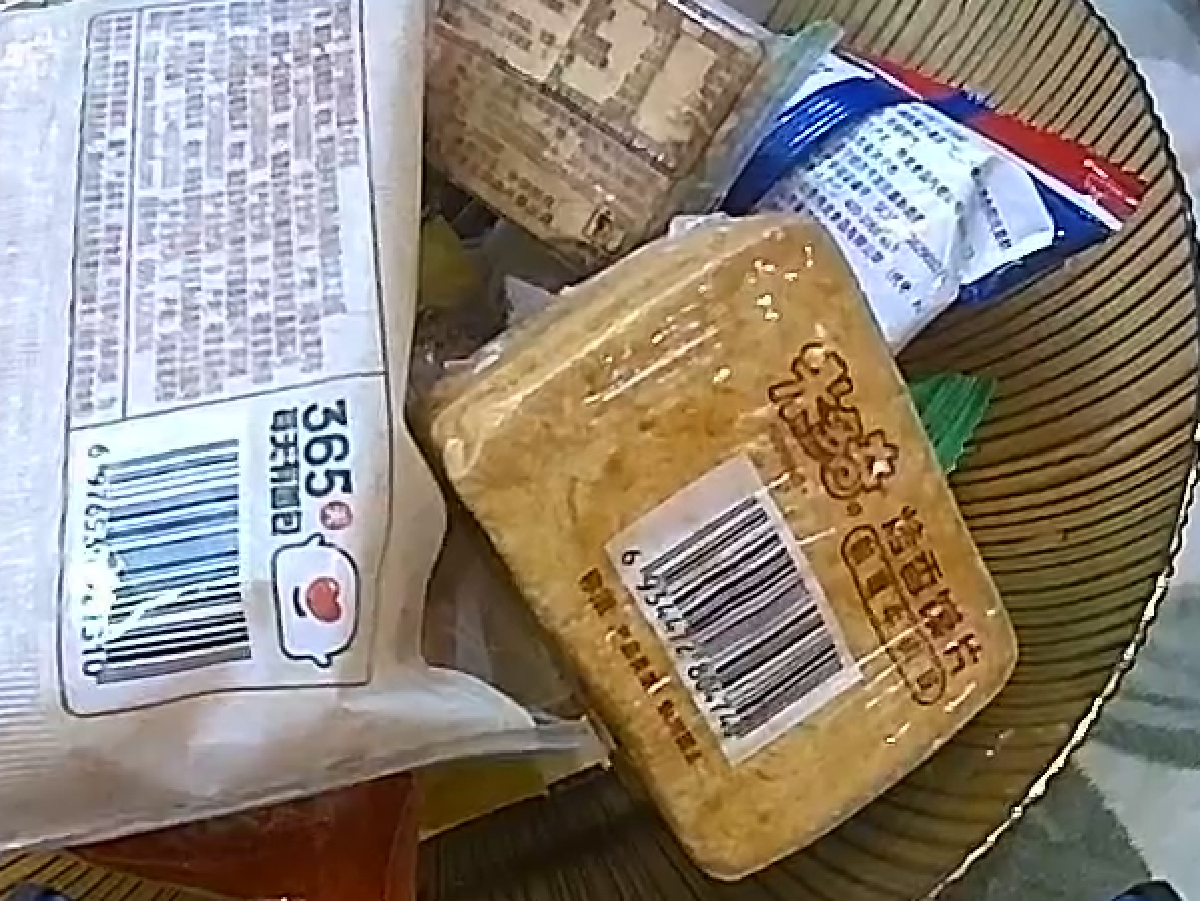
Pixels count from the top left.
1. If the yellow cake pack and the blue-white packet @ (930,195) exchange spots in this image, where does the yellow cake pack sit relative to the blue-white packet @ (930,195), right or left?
Right.
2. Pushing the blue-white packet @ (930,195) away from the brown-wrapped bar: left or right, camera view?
Right.
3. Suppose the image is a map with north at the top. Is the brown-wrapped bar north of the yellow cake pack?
Yes.
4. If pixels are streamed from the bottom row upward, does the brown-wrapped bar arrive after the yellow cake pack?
Yes.
